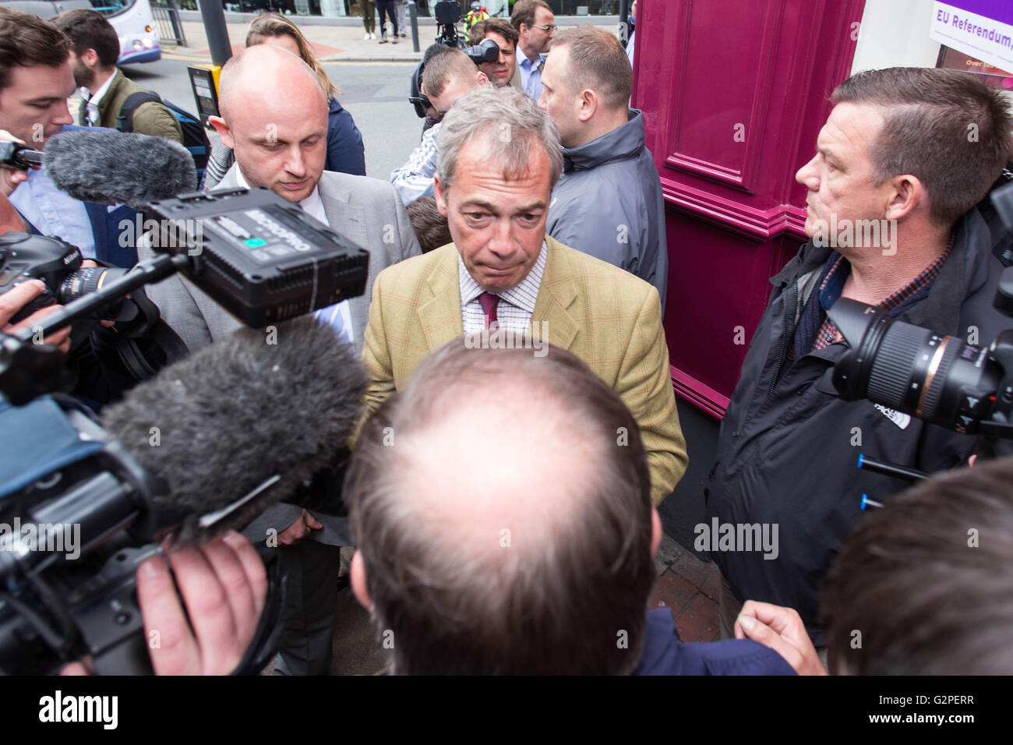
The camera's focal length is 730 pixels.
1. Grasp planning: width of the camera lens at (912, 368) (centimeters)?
7.6 cm.
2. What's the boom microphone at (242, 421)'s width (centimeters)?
11.5 cm.
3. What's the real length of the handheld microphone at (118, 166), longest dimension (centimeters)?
15.8 cm.
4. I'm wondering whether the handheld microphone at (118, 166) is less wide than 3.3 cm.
No.
